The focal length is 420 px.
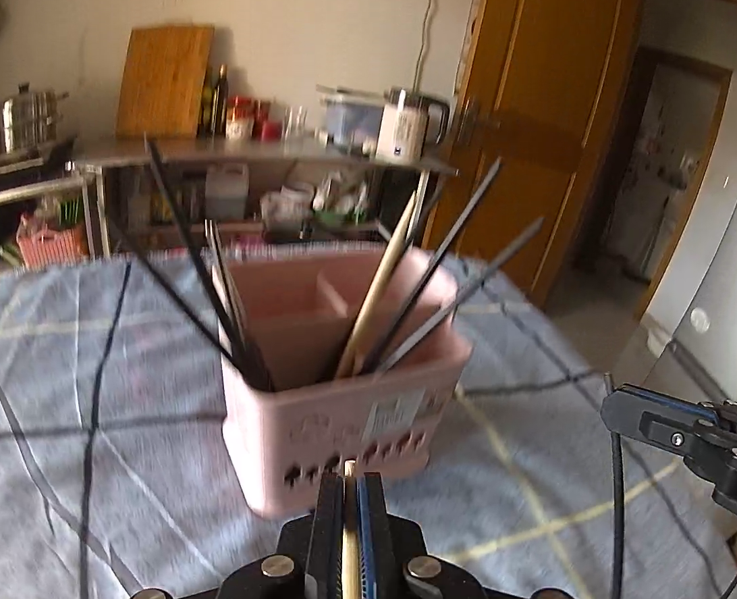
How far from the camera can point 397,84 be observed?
1554 millimetres

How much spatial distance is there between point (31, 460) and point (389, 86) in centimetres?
169.3

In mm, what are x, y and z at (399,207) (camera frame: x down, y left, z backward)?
(-359, -119, -1587)

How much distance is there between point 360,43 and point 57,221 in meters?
1.243

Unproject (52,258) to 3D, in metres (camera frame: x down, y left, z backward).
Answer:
(-0.174, 0.939, -0.987)

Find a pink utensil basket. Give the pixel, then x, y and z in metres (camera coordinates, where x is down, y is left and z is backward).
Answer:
(343, 418), at (0.067, 0.014, -0.227)

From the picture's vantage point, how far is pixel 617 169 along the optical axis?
2.774 metres

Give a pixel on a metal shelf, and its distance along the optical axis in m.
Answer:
[258,154], 1.155 m

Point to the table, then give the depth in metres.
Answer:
(19, 443), 0.230 metres

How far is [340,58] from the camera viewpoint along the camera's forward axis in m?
1.430

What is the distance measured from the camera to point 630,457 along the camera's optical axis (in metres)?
0.343

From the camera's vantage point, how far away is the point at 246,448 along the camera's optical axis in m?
0.238

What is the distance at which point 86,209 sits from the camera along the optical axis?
97.6 centimetres

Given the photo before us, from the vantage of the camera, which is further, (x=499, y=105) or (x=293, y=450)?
(x=499, y=105)

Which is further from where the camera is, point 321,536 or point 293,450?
point 293,450

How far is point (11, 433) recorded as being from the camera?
0.769 ft

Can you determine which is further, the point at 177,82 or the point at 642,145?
the point at 642,145

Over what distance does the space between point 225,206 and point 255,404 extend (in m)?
1.401

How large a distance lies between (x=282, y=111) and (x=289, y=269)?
1425 mm

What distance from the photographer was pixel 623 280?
3.251m
